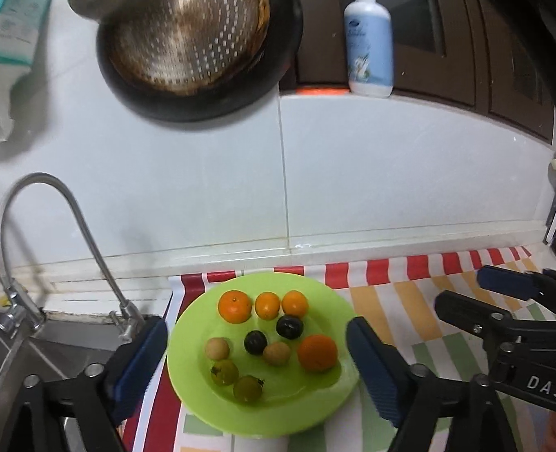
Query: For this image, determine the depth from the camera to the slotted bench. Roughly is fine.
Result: I can't spot any slotted bench.
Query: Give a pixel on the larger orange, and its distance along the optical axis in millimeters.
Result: x=318, y=352, 213 millimeters
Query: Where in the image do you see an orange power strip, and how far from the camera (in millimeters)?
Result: This photo doesn't show any orange power strip.
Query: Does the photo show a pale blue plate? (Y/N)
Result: N
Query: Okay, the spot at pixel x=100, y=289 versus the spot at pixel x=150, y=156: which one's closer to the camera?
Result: the spot at pixel x=150, y=156
